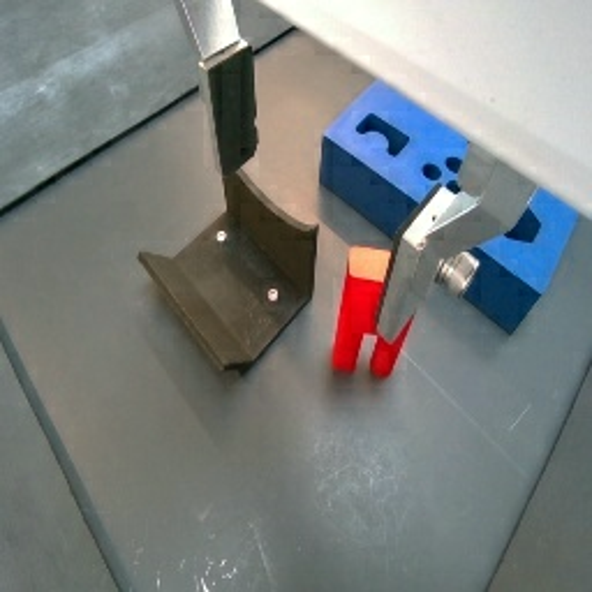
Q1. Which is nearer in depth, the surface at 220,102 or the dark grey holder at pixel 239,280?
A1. That's the surface at 220,102.

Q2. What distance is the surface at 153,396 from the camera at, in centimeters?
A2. Its depth is about 30.2 cm.

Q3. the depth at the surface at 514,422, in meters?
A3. The camera is 0.294 m from the surface at 514,422.

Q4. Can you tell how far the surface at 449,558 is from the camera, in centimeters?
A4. That's 25.1 cm.

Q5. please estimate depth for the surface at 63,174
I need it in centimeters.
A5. 41.7 cm.

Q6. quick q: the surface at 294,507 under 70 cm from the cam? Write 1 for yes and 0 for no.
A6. 1

